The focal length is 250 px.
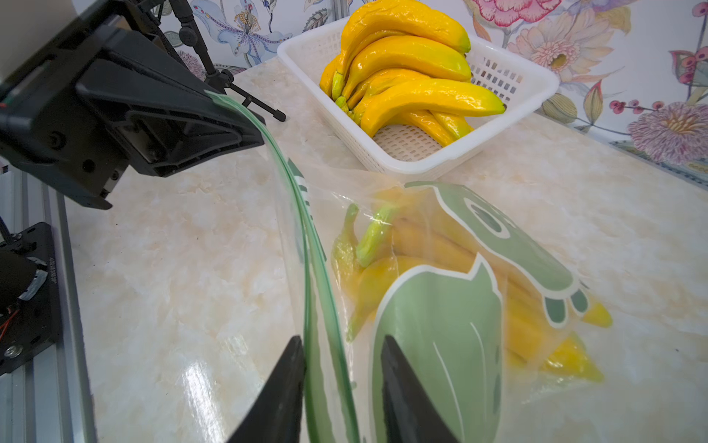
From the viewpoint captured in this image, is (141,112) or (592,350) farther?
(592,350)

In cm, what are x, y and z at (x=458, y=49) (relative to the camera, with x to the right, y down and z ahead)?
(15.2, -20.5, 33.5)

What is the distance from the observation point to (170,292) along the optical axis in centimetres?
30.7

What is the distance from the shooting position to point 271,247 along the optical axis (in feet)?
1.088

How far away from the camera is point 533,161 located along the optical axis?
14.73 inches

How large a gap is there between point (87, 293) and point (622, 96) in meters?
0.787

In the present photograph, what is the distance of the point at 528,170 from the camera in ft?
1.203

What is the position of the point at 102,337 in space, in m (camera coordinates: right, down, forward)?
(-0.279, 0.135, 0.284)

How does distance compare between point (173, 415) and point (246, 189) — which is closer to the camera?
point (173, 415)

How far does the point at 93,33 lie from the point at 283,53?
1.000 feet

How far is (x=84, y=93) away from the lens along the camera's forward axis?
11.0 cm

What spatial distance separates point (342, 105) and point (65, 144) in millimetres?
341

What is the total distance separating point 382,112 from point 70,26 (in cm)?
29.5

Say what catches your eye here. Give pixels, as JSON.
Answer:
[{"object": "banana", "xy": [432, 246]}]

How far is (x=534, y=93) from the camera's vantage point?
0.319 m

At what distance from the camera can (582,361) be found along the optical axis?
0.758 ft

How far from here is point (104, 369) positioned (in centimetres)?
26.6

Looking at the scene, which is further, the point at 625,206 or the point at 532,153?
the point at 532,153
